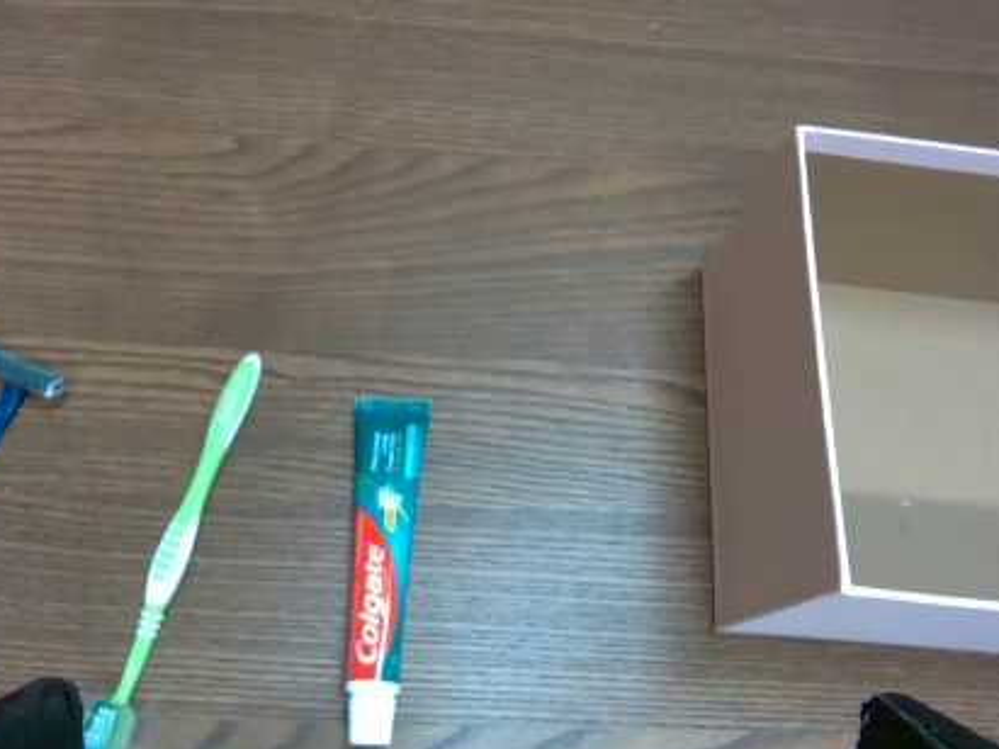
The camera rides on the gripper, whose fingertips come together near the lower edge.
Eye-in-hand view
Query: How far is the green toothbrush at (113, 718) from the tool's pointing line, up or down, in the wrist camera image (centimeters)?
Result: Target offset 15.4 centimetres down.
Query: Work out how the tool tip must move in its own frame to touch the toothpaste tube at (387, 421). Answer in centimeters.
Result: It's 3.8 centimetres to the left, 7.4 centimetres down and 24.6 centimetres forward.
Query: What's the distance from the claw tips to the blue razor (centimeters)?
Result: 31.2 centimetres, roughly.
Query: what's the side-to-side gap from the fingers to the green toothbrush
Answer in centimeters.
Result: Roughly 13.7 centimetres to the left.
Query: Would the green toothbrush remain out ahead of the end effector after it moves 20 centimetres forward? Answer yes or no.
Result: no
